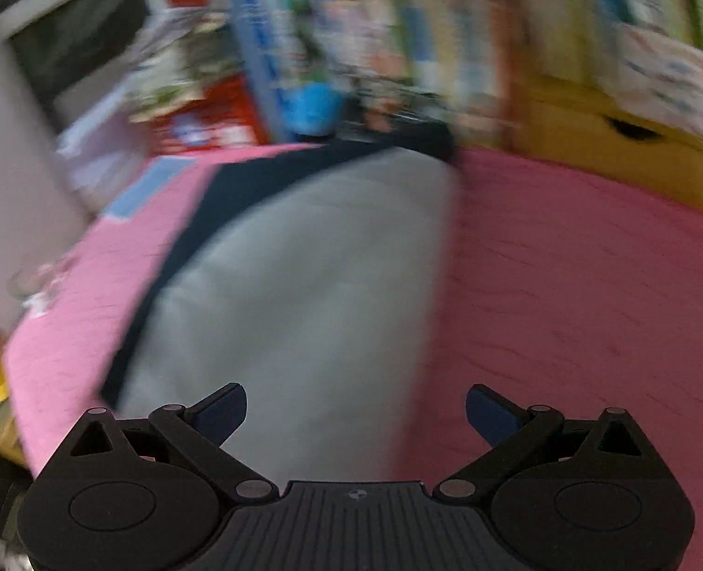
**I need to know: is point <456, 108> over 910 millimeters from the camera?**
no

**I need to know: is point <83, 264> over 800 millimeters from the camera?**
no

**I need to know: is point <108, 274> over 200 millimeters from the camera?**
yes

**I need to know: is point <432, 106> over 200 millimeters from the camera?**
yes

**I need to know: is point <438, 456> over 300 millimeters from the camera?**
no

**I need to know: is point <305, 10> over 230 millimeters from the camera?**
yes

